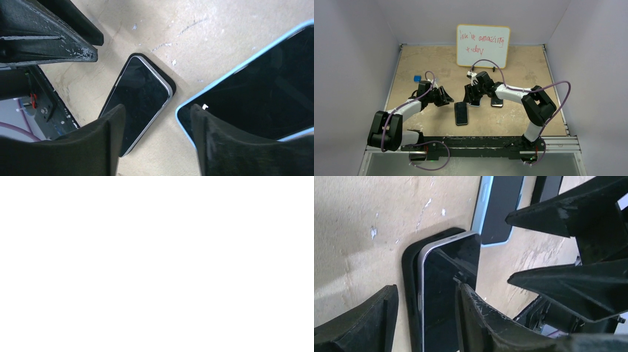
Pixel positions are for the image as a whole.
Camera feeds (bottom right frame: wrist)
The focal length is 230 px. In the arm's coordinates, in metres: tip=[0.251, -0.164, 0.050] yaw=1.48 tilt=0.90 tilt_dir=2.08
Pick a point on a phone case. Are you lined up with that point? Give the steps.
Phone case: pixel (411, 271)
Where the gripper would land if it went straight down: (385, 267)
Gap right in the picture ≈ 0.017 m
Gap up in the picture ≈ -0.009 m
Picture right, in the arm's axes = (cos(yaw), sin(yaw)) = (cos(1.48), sin(1.48)) = (0.091, 0.996)
Picture up, in the arm's axes = (-sin(yaw), cos(yaw)) = (-0.996, 0.091)
Move = gap right * picture right + gap up * picture up = 0.017 * (0.091, 0.996) + (-0.009) * (-0.996, 0.091) = (0.011, 0.016) m
Goal = tip + move = (0.251, -0.164) + (0.011, 0.016) = (0.262, -0.148) m
Length of the move = sqrt(0.011^2 + 0.016^2) = 0.019 m
Lined up (within 0.02 m)? 0.019 < 0.02, so yes
